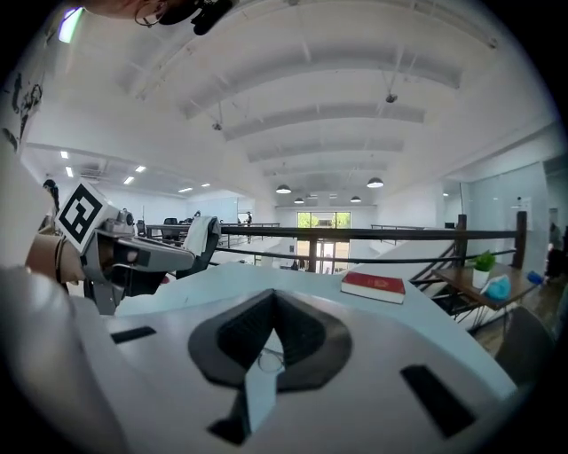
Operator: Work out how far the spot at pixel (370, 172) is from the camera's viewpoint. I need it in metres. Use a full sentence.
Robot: In camera coordinates, the spot at pixel (370, 172) has a depth of 5.142m.
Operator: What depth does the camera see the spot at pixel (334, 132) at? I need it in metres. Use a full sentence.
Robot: Looking through the camera, the spot at pixel (334, 132) is about 3.509m away.
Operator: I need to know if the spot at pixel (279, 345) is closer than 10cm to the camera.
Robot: No.
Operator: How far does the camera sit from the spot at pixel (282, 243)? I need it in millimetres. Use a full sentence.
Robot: Relative to the camera, the spot at pixel (282, 243) sits at a depth of 7523mm.
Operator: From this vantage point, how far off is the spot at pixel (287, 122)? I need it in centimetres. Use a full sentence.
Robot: In camera coordinates, the spot at pixel (287, 122) has a depth of 309.9cm.
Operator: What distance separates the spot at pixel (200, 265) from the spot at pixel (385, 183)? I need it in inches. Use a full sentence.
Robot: The spot at pixel (200, 265) and the spot at pixel (385, 183) are 288.6in apart.
